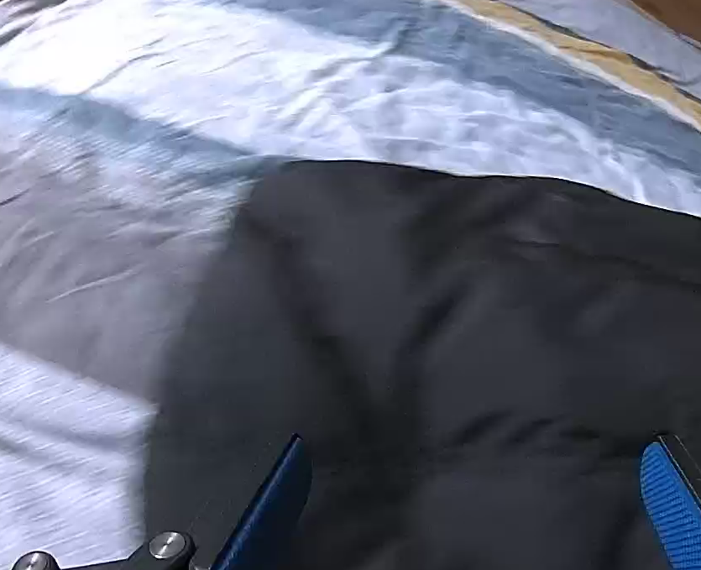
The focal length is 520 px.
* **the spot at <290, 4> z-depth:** 29.1 inches
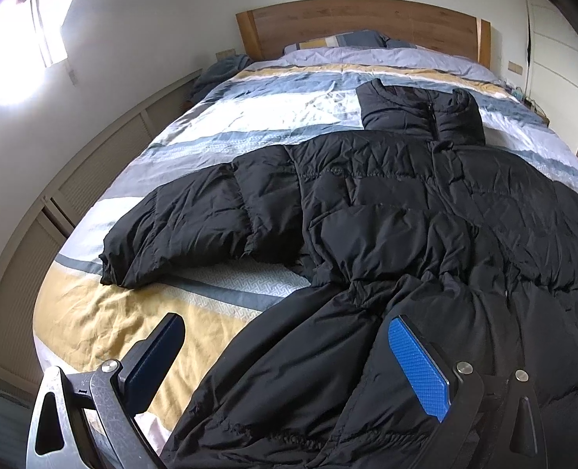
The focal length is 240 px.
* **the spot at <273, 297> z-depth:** 10.2 inches
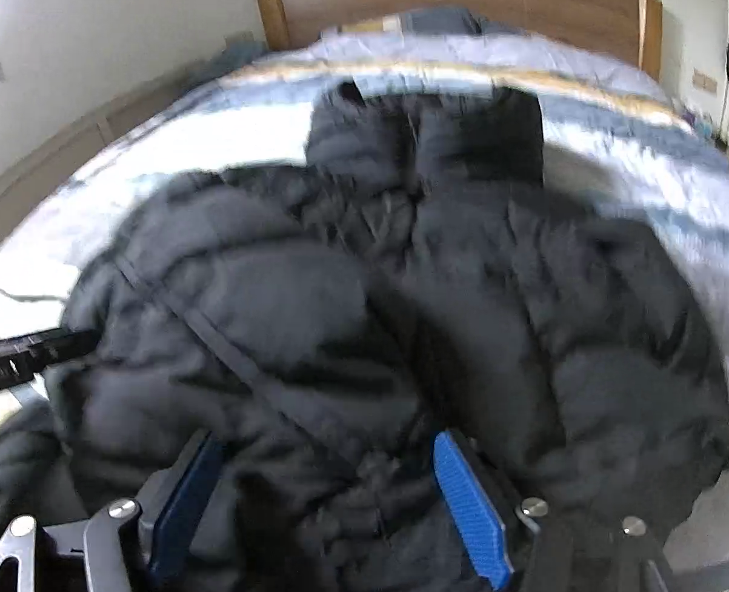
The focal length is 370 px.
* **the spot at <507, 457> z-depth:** 4.7 inches
